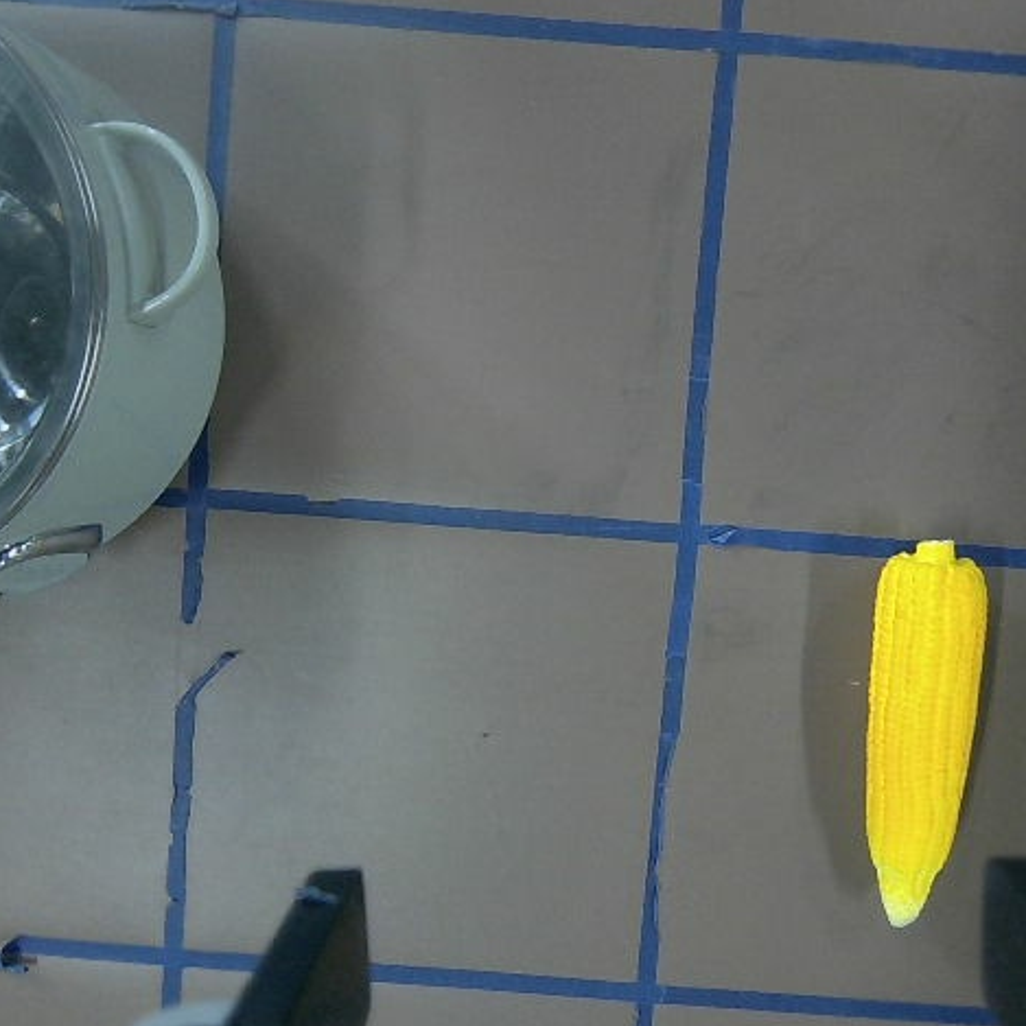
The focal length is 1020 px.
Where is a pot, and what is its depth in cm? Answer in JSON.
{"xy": [55, 294], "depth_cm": 44.8}
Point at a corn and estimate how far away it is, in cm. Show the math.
Location: (930, 596)
Edges: (908, 922), (936, 541)
Size in the image = sqrt((936 - 908)^2 + (922 - 541)^2) = 382 px
True size: about 18.3 cm
Distance = focal length * true size / size in the image = 1020 * 18.3 / 382 = 48.9 cm
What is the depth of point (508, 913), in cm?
51.3
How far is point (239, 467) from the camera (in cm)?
49.7
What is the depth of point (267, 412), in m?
0.49
